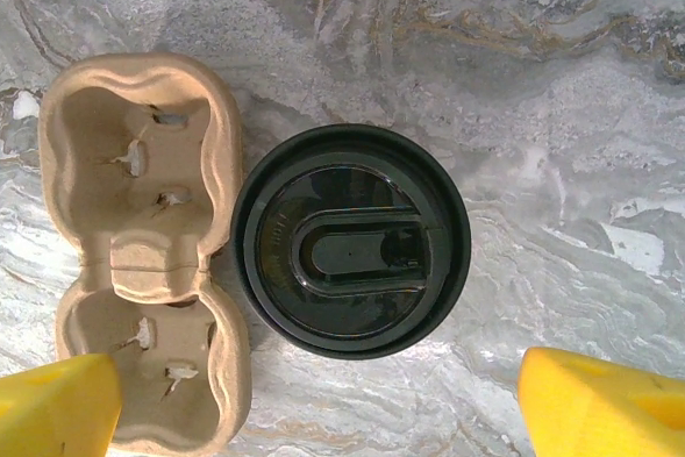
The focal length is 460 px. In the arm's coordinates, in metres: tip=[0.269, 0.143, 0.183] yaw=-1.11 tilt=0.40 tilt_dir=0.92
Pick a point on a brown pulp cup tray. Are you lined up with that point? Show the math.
Brown pulp cup tray: at (141, 128)
Where the gripper would land: (352, 288)
Gap right in the picture: about -0.133 m
Gap up in the picture: about 0.064 m
Picture right, in the arm's axes = (cos(yaw), sin(yaw)) = (cos(-1.11), sin(-1.11)) = (0.445, -0.896)
Picture up, in the arm's axes = (-sin(yaw), cos(yaw)) = (0.896, 0.445)
Move = gap right * picture right + gap up * picture up = -0.133 * (0.445, -0.896) + 0.064 * (0.896, 0.445) = (-0.002, 0.148) m
Target = tip + move = (0.269, 0.143) + (-0.002, 0.148) = (0.267, 0.291) m
Distance to move = sqrt((-0.002)^2 + 0.148^2) = 0.148 m
Lined up (within 0.02 m)? 0.148 >= 0.02, so no
